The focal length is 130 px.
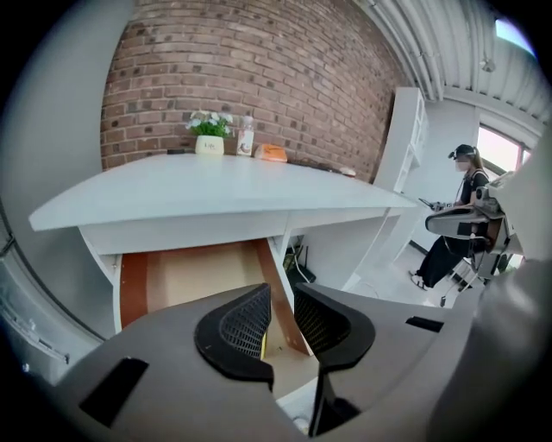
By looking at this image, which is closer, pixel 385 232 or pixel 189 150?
pixel 189 150

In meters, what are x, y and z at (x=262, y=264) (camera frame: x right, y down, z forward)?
(-0.041, 0.105, 0.299)

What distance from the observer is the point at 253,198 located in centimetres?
11.1

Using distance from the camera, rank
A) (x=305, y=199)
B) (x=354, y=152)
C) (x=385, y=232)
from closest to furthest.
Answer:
(x=305, y=199)
(x=385, y=232)
(x=354, y=152)

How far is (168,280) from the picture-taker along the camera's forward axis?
0.215 m

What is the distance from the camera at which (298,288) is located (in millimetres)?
96

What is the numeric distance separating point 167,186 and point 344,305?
17.3cm

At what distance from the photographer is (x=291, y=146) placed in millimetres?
720

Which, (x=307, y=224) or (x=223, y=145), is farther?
(x=223, y=145)

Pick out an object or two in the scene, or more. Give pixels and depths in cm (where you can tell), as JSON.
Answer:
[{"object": "screwdriver", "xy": [263, 343]}, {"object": "drawer", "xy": [199, 277], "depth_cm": 25.0}]

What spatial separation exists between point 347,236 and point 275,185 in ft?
2.094

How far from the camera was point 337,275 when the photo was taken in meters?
0.736

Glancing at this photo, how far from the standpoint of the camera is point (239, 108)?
49.3 centimetres

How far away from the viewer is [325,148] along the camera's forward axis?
83.2 centimetres

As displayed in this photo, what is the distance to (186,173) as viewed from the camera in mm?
152

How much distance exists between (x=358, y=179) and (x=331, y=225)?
80.2cm

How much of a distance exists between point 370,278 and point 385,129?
157.0 cm

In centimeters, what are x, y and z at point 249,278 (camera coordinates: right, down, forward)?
(-7.2, 13.7, 29.0)
